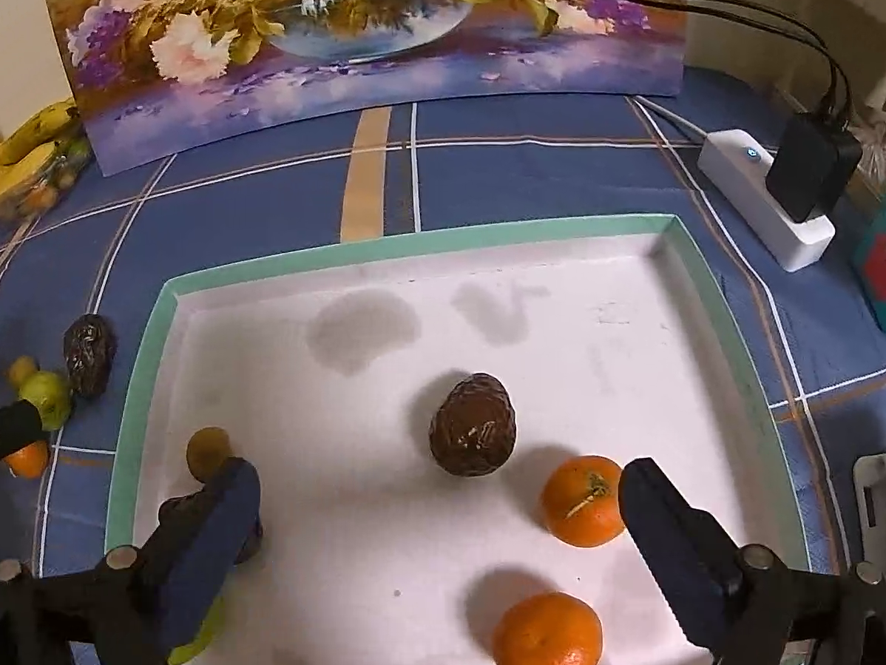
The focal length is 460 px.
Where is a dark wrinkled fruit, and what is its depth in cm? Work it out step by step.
Location: (472, 429)
Edge pixels: (446, 470), (505, 390)
Apparent size = √((505 − 446)² + (470 − 390)²) = 99 px
Physical size ≈ 3.8 cm
Distance = focal length × physical size ÷ apparent size = 460 × 3.8 ÷ 99 = 17.7 cm
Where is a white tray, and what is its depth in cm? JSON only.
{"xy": [349, 656], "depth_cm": 14.6}
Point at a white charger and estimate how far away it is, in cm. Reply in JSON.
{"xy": [735, 162], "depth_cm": 24.9}
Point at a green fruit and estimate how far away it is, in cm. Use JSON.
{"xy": [58, 399], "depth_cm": 20.1}
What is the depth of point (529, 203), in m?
0.267
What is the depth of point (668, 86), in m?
0.333
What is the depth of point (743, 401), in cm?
17.1
